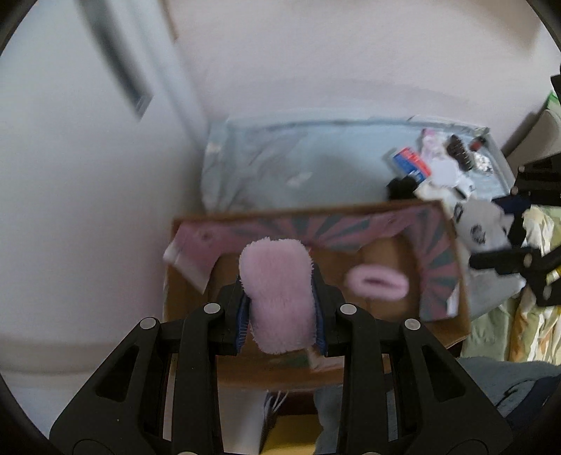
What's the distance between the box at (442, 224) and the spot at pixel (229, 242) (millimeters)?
268mm
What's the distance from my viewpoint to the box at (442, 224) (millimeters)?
204mm
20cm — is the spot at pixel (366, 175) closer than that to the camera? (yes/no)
no
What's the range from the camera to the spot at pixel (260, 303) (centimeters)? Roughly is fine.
9cm
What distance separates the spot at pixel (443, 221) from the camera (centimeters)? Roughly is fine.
20cm
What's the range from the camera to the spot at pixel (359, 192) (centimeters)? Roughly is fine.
33cm
